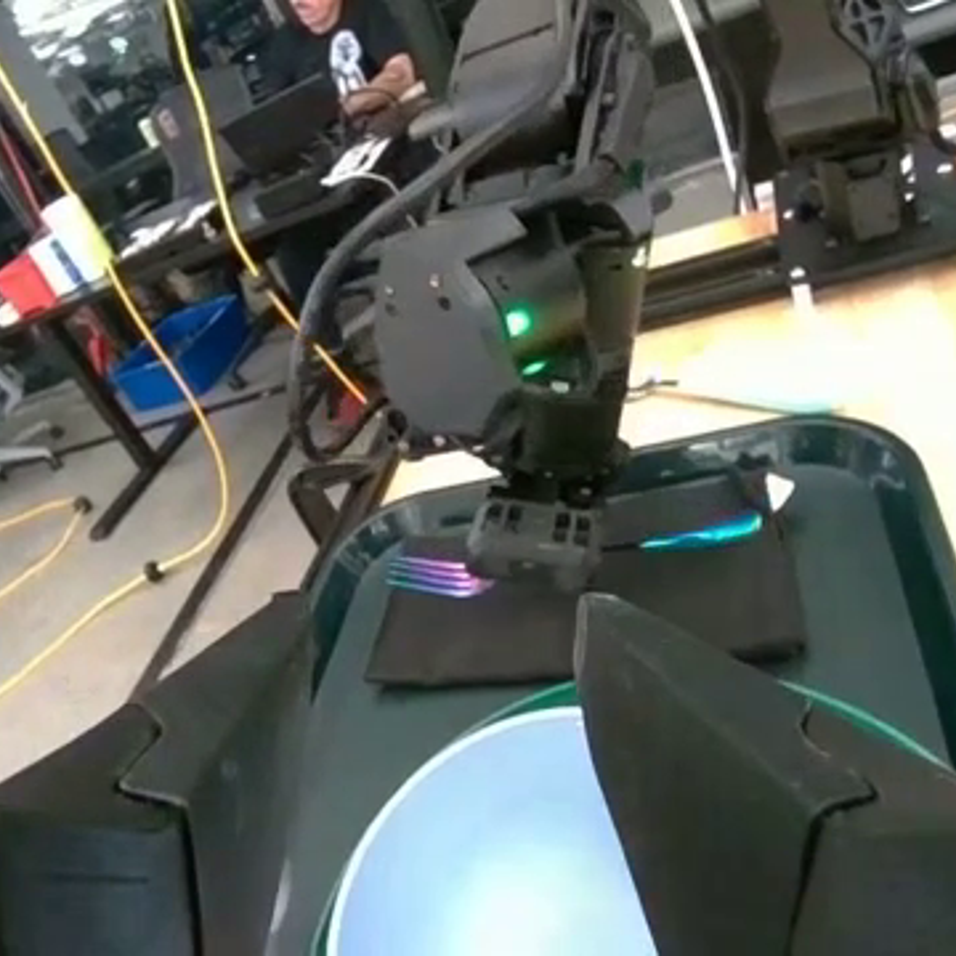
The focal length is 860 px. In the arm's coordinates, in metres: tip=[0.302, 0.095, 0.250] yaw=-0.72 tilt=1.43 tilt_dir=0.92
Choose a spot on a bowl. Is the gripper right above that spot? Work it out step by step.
Bowl: at (442, 824)
Spot straight below the gripper: below the picture
Gap right in the picture ≈ -0.068 m
Gap up in the picture ≈ 0.135 m
Picture right, in the arm's axes = (cos(yaw), sin(yaw)) = (cos(-0.72), sin(-0.72)) = (0.752, -0.659)
Picture up, in the arm's axes = (-sin(yaw), cos(yaw)) = (0.659, 0.752)
Move = gap right × picture right + gap up × picture up = -0.068 × (0.752, -0.659) + 0.135 × (0.659, 0.752) = (0.038, 0.146) m
Goal = tip + move = (0.302, 0.095) + (0.038, 0.146) = (0.340, 0.241) m
Length of the move = √(0.038² + 0.146²) = 0.151 m
Lined up (within 0.02 m)? 0.151 ≥ 0.02, so no
